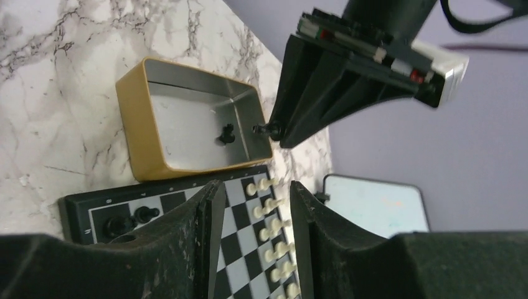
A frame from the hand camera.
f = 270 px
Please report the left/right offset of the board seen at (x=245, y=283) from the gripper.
left 1.9 cm
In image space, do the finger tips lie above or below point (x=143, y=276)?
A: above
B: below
A
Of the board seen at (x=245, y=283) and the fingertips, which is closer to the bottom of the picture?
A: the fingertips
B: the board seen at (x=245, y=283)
B
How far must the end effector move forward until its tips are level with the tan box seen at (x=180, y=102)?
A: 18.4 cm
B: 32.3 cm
A
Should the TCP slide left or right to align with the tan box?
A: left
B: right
A
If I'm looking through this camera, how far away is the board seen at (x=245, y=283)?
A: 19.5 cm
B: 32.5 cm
B
